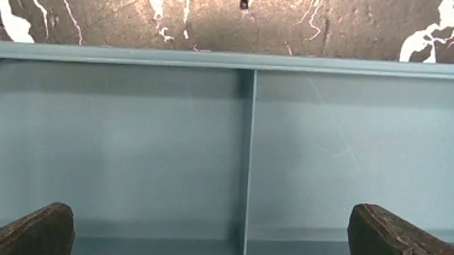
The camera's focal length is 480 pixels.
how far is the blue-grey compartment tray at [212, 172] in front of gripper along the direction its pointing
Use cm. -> 3.5 centimetres.
